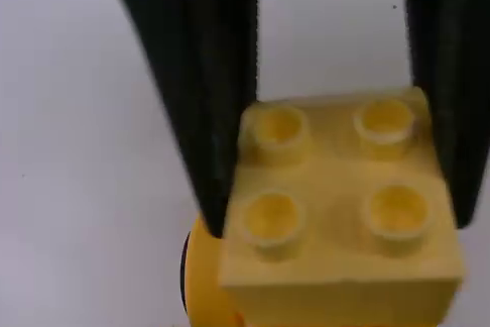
In the robot's view, is the paler yellow block located at <340, 236> narrower than 0.017 m?
no
Does the paler yellow block located at <340, 236> need to be pushed right or left to be horizontally centred in the photo?
left
